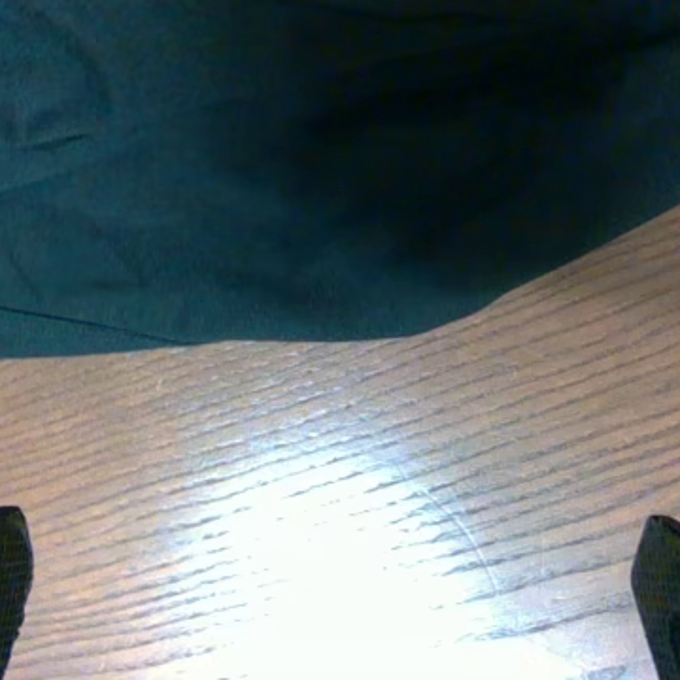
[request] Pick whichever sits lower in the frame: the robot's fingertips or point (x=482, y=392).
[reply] the robot's fingertips
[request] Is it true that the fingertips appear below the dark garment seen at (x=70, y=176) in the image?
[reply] yes
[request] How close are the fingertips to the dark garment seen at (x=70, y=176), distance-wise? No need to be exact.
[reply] 15 centimetres
